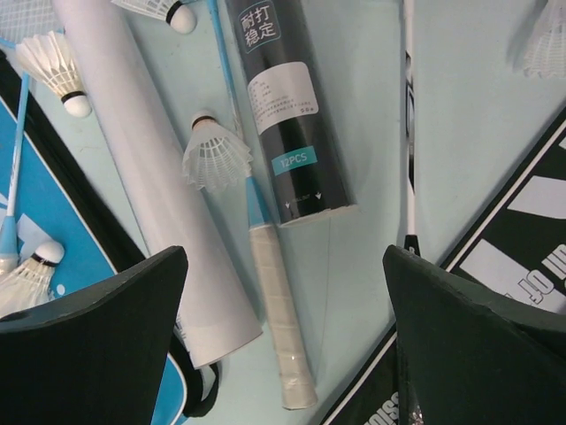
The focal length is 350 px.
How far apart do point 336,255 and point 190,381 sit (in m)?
0.184

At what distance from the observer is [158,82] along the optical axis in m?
0.375

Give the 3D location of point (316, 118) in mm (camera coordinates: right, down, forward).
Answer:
(22, -73, 263)

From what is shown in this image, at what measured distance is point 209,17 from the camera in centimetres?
36.4

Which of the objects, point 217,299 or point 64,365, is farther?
point 217,299

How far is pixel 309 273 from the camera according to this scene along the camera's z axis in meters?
0.319

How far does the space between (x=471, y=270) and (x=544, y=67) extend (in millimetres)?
173

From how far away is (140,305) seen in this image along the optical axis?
10.4cm

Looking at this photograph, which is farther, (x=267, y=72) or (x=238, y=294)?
(x=238, y=294)

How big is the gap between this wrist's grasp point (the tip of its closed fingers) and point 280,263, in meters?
0.164

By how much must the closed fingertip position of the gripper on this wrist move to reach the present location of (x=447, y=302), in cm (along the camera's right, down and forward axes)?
(4.4, 0.6, -5.8)

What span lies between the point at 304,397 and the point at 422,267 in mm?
221

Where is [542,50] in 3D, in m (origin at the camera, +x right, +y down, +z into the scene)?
(0.206, -0.132, 0.275)

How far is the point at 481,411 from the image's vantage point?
79 mm

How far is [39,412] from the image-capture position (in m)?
0.066

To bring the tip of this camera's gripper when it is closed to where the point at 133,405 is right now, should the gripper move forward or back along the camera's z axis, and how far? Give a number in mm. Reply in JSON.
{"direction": "back", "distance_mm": 50}

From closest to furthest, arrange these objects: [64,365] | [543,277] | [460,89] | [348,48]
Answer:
[64,365] < [543,277] < [460,89] < [348,48]

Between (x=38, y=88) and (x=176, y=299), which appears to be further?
(x=38, y=88)

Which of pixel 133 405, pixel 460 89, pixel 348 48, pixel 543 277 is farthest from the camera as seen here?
pixel 348 48

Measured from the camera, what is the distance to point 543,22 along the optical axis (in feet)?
0.908

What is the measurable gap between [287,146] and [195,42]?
0.197 m

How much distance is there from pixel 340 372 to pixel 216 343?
11.5 cm

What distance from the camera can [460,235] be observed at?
28.5cm

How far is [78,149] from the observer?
405 millimetres

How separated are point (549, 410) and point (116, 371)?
0.096 m

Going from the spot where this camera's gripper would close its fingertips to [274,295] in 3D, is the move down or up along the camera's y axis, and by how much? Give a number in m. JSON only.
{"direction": "down", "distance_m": 0.054}

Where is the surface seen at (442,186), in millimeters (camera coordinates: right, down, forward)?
(132, -24, 291)
